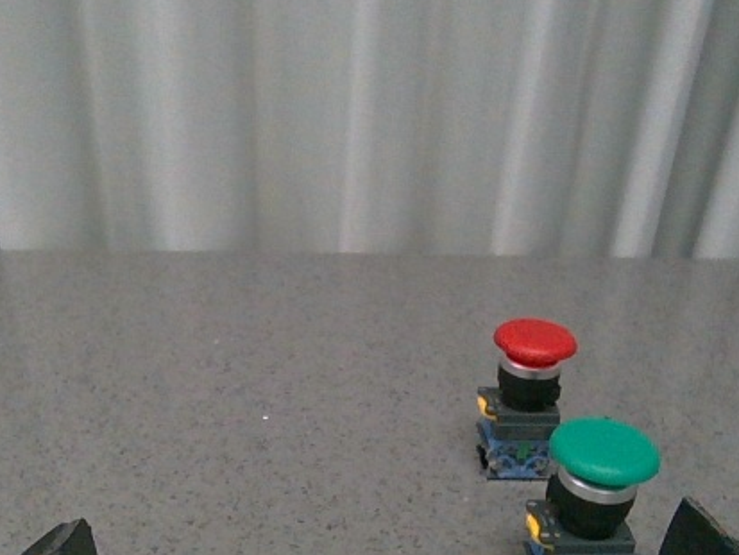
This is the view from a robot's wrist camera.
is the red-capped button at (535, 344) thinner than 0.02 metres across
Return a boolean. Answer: false
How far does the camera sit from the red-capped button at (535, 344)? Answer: It's 33.4 centimetres away.
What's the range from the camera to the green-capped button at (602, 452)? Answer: That's 25.9 centimetres.
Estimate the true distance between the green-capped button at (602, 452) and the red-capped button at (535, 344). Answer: Best guess: 8.7 centimetres.
